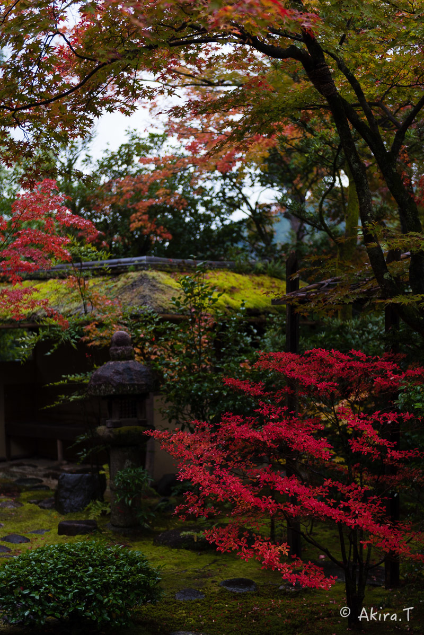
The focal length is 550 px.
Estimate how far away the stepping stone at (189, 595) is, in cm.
520.3
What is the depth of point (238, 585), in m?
5.465
